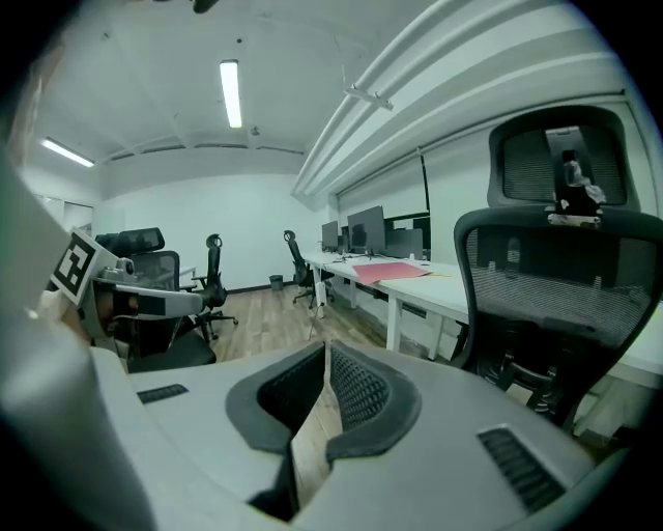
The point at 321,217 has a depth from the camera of 309 cm.
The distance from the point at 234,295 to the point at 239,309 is 84 cm.
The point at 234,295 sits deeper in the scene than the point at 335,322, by 111 cm.
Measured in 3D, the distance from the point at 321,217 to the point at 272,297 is 181 cm.
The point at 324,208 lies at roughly 291 cm from the camera.
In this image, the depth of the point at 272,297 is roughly 277 cm.
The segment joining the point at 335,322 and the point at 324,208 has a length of 206 cm.
